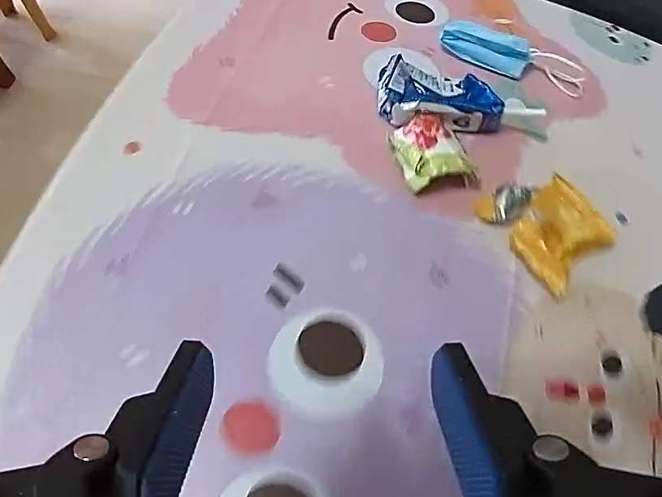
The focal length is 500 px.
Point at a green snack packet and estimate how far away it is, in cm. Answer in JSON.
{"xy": [431, 155], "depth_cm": 38.1}
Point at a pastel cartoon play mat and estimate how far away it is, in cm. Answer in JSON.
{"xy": [284, 73], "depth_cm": 46.3}
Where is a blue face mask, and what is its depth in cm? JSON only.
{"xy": [488, 44], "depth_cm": 46.3}
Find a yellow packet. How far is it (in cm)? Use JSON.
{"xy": [560, 227], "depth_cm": 36.9}
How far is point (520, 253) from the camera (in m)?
0.364
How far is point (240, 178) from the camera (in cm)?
39.4
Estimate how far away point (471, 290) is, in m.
0.350
